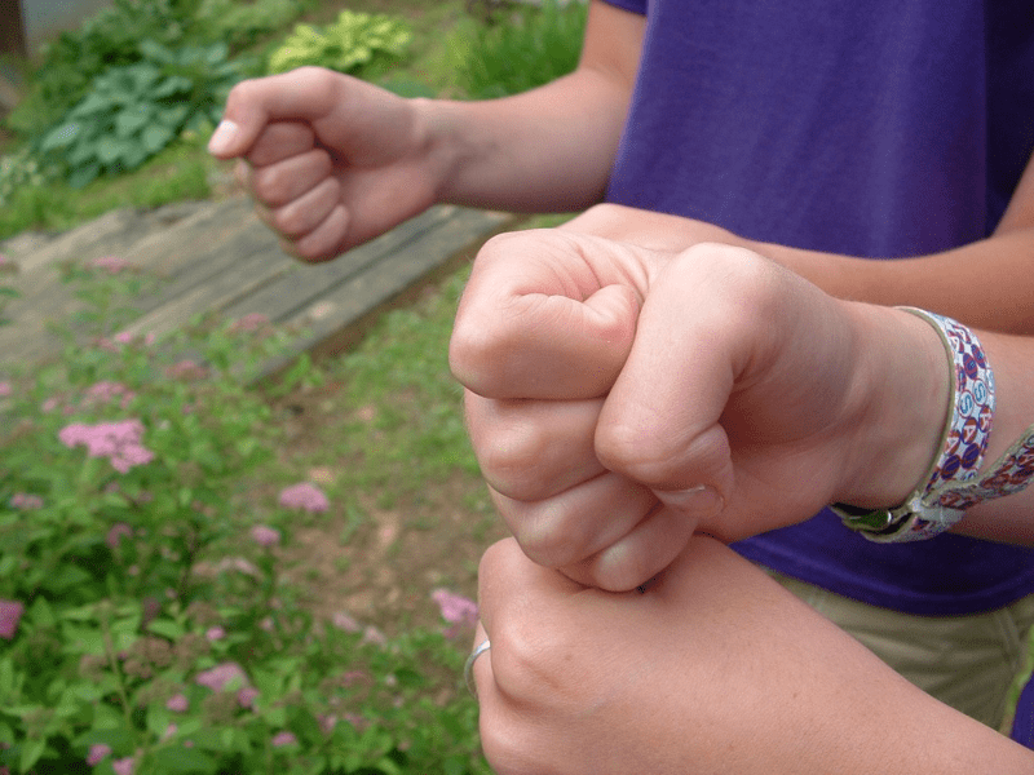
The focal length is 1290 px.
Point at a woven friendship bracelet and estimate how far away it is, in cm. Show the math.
Position in the image: (953, 455)
Edge pixels: (911, 540), (979, 341)
Apparent size = sqrt((979 - 911)**2 + (540 - 341)**2) = 210 px
Physical size ~ 5.2 cm
Distance from the camera = focal length * physical size / apparent size = 1290 * 5.2 / 210 = 31.9 cm
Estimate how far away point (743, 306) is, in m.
0.286
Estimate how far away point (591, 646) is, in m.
0.310
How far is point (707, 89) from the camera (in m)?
0.408
